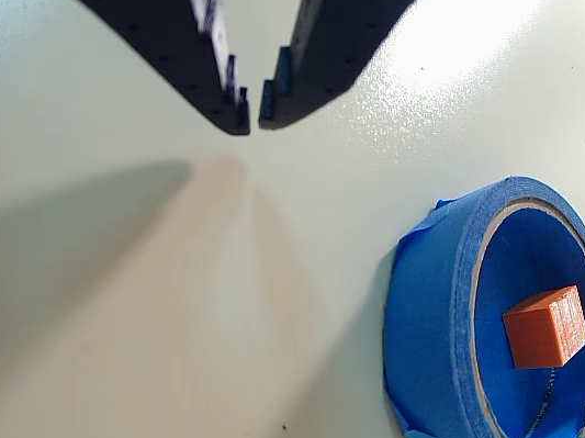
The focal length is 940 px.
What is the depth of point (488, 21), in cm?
19.0
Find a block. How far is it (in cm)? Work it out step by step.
Position in the image: (546, 326)
Edges: (538, 294), (556, 367)
Apparent span = √((556 - 538)² + (367 - 294)²) = 75 px
True span ≈ 1.4 cm
Depth = focal length × true span / apparent span = 940 × 1.4 / 75 = 17.5 cm
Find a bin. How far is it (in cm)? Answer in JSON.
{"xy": [436, 333], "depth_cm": 15.5}
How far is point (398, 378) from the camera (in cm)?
16.1
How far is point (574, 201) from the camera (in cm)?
20.2
